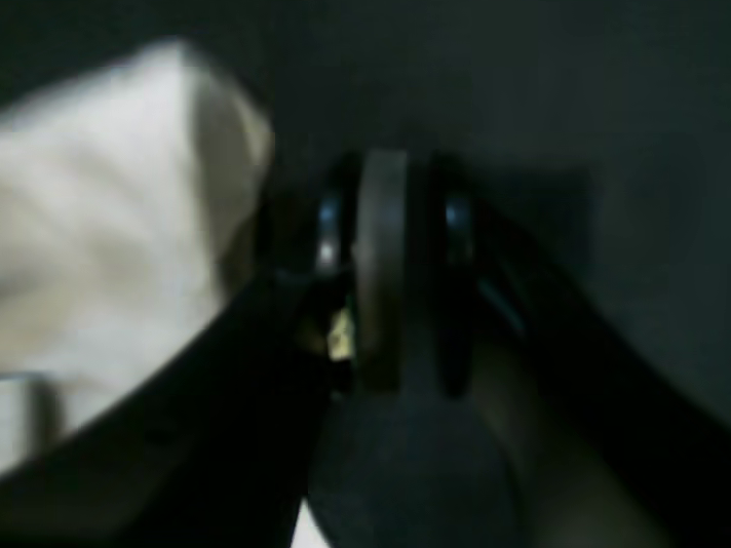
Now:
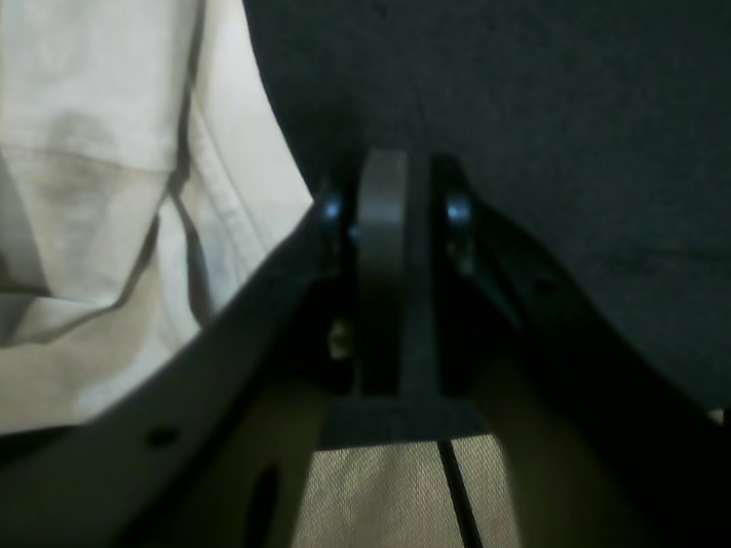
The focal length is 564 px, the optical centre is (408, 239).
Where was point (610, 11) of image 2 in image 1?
[376, 456]
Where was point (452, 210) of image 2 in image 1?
on the gripper
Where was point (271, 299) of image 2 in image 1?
on the gripper
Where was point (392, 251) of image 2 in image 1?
on the gripper
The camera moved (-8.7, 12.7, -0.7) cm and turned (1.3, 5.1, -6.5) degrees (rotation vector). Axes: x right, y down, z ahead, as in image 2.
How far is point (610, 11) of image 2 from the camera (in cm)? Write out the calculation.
In image 1: (376, 456)
Lens distortion: small
With the camera's turn undone = (376, 456) rotated by (-1.3, -5.1, 6.5) degrees = (299, 465)
Disparity in y = 465 - 11 = 454 px
Pixels from centre = 465 - 239 = 226 px
Depth = (focal length * move down - pixels from centre * move ahead) / disparity = (564 * 12.7 - 226 * (-0.7)) / 454 = (7162.8 - (-158.2)) / 454 = 7321 / 454 = 16.1 cm
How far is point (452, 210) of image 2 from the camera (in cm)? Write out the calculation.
In image 1: it moves with the camera, so can't triangulate
Estimated depth ~ 9.3 cm
